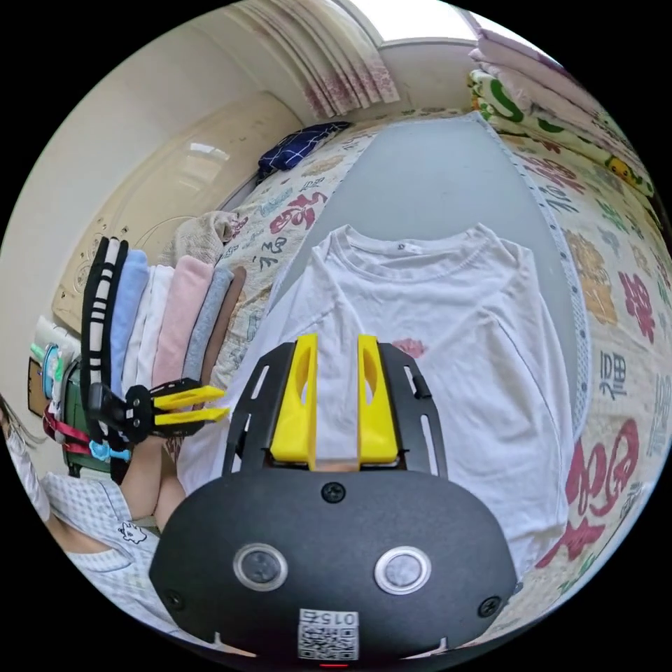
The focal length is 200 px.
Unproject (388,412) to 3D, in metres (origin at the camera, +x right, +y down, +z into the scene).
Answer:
(0.020, 0.028, 0.072)

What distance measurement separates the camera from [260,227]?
0.617 metres

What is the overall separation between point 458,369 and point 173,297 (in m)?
0.571

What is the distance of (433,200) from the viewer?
31.7 cm

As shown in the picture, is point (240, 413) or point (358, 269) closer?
point (240, 413)

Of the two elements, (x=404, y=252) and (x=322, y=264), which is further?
(x=322, y=264)

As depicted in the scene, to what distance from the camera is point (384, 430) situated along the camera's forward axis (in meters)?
0.066

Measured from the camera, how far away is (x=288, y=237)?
0.508 metres

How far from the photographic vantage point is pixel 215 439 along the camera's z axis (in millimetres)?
349

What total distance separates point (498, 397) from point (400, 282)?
0.205 metres

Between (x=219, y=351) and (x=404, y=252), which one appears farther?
(x=219, y=351)

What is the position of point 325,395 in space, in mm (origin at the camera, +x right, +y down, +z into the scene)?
(-15, 75, 264)

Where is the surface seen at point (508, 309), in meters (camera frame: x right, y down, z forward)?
(0.225, -0.042, 0.198)

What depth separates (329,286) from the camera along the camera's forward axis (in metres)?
0.338

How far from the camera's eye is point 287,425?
0.068m

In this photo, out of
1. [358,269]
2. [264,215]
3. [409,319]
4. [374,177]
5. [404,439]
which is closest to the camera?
[404,439]

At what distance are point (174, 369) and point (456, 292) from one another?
56.0 cm

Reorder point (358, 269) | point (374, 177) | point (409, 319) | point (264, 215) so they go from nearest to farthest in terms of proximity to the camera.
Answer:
point (409, 319)
point (358, 269)
point (374, 177)
point (264, 215)

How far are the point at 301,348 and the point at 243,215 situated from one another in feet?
3.166

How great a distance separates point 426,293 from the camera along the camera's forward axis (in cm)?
25.6

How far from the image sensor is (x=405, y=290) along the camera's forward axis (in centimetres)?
27.2

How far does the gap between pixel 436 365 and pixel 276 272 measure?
1.402ft

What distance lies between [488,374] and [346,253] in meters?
0.303
